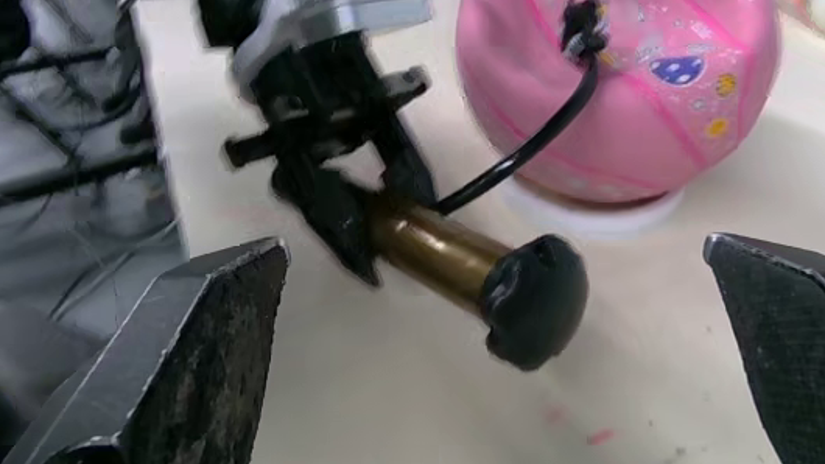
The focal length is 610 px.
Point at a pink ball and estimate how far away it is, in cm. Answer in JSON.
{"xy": [690, 61], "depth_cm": 27.1}
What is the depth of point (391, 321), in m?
0.27
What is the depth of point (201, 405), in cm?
6.7
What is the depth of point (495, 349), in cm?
21.3
